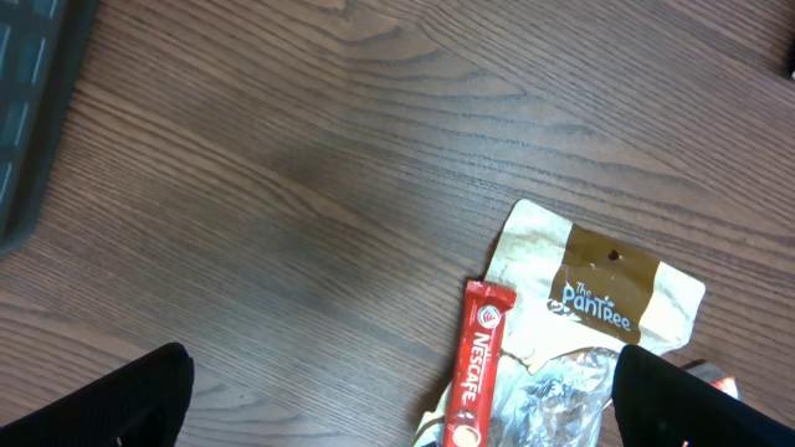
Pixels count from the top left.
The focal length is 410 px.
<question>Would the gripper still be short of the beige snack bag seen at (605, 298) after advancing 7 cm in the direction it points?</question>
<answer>yes</answer>
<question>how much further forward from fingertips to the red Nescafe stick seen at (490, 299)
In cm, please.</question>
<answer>Only counting the approach direction, the red Nescafe stick seen at (490, 299) is forward of the fingertip plane by 15 cm.</answer>
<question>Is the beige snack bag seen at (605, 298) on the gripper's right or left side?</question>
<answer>In this image, the beige snack bag seen at (605, 298) sits on the gripper's right.</answer>
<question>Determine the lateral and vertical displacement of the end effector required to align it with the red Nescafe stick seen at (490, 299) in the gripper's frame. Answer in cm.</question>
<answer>The in-plane displacement from the gripper axis to the red Nescafe stick seen at (490, 299) amounts to 6 cm to the right and 10 cm down.</answer>
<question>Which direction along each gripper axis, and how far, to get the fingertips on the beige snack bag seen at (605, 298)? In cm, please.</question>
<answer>In the end effector's own frame, reaching the beige snack bag seen at (605, 298) takes a move of 14 cm to the right, 10 cm down and 16 cm forward.</answer>
